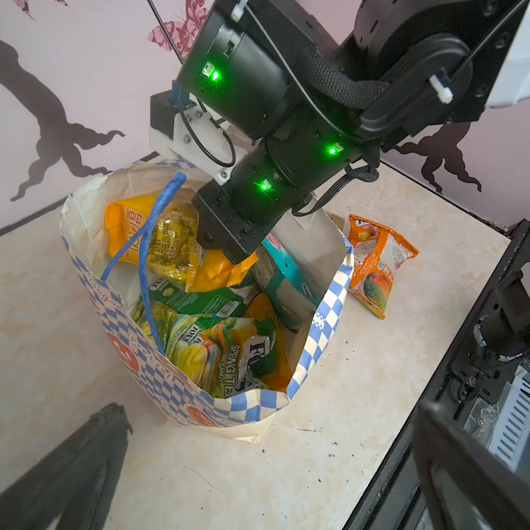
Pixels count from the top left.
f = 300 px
Would a gripper nudging the orange snack packet at 383,249 straight to the image's vertical midline push it right or left?
Answer:
Left.
Loading items starting from the right side of the image, is the green packet at 224,302 loaded before or after the orange snack packet at 383,249?
Answer:
After.
From the camera's view, if a tape measure were pulled out from the gripper to reach the green packet at 224,302, which way would it extend, right or left?
Answer:
Left.
